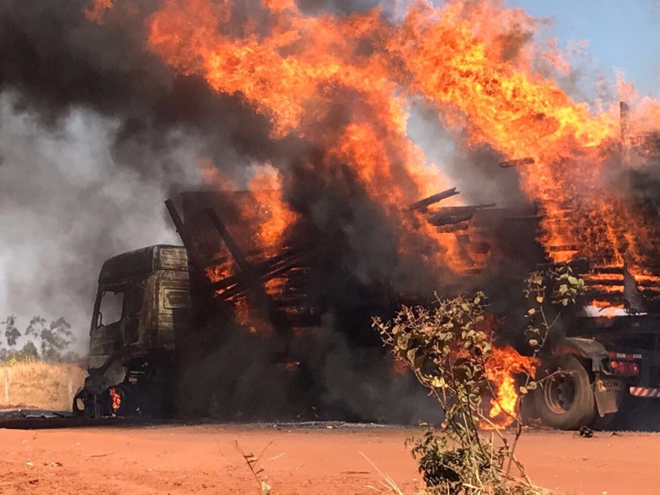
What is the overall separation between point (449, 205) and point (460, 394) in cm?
1123

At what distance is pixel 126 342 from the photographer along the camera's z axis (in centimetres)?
1984

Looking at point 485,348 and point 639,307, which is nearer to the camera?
point 485,348

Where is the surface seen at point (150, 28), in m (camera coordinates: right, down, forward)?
(-3.95, -4.81, 17.12)

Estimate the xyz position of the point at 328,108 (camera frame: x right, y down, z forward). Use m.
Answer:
(-0.02, -3.10, 17.38)

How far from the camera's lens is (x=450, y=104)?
55.1 feet

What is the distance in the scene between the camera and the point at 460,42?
16.6 meters

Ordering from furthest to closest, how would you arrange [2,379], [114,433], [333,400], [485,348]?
1. [2,379]
2. [333,400]
3. [114,433]
4. [485,348]

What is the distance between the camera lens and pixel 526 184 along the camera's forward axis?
15.0m

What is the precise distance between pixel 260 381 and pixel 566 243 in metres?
7.33

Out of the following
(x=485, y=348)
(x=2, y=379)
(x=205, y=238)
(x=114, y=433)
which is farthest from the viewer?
(x=2, y=379)

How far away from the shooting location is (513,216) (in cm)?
1476

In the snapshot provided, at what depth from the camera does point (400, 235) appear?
16125mm

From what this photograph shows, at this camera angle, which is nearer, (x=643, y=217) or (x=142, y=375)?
(x=643, y=217)

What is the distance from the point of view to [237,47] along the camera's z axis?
17.3 metres

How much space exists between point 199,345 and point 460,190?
734cm

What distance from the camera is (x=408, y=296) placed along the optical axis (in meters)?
15.6

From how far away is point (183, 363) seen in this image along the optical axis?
63.8 ft

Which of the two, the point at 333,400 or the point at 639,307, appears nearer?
the point at 639,307

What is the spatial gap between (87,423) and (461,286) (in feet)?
27.1

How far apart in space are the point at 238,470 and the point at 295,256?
33.4ft

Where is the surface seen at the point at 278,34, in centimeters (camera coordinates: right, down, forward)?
(-116, -476, 1739)

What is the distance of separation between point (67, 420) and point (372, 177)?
886 centimetres
